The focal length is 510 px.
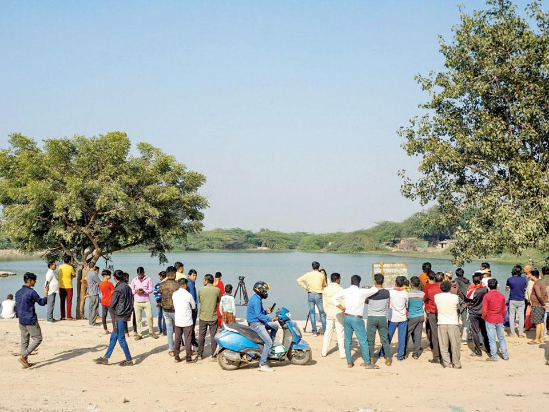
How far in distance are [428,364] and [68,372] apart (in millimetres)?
6659

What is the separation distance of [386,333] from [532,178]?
6.62m

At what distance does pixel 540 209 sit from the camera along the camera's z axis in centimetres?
1292

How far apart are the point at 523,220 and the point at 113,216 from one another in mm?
11621

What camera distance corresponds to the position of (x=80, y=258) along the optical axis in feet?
54.5

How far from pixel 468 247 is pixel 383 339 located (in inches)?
228

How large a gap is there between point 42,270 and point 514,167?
49424mm

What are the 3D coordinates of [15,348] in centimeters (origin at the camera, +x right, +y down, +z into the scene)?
(-554, 305, 1092)

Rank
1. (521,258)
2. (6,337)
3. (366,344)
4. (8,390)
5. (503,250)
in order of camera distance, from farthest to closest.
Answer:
(521,258) > (503,250) > (6,337) > (366,344) > (8,390)

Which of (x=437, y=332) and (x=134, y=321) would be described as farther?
(x=134, y=321)

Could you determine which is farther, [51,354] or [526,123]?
[526,123]

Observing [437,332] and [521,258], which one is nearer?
[437,332]

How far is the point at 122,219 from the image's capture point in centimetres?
1624

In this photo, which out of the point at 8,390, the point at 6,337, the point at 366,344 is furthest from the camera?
the point at 6,337

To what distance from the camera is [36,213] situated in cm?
1516

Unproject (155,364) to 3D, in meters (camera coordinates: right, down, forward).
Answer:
(-2.31, 3.06, 9.89)

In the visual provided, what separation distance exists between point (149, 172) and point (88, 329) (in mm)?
5664

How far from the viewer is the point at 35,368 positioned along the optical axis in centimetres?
939

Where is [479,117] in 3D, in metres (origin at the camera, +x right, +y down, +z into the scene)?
(5.65, -2.44, 14.05)

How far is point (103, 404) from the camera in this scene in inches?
292

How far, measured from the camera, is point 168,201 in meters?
16.9

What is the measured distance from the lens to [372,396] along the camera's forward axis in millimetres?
7790

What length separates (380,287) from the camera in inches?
380
